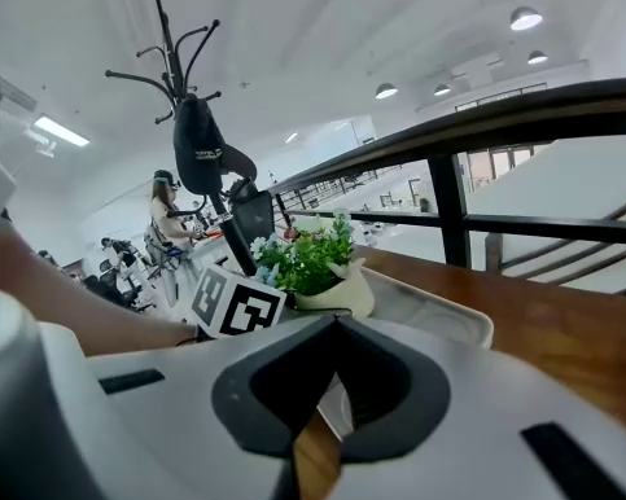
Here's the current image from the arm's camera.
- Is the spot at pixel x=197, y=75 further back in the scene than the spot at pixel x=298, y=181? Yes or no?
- yes
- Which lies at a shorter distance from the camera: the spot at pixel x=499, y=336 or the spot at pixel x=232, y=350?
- the spot at pixel x=232, y=350
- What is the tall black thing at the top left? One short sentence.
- It is a coat stand with curved hooks.
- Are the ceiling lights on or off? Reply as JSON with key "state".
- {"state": "on"}
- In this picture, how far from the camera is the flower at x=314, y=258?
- approximately 28.0 centimetres
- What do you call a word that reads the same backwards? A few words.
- A palindrome
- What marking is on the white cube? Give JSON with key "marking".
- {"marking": "black square-patterned fiducial markers"}
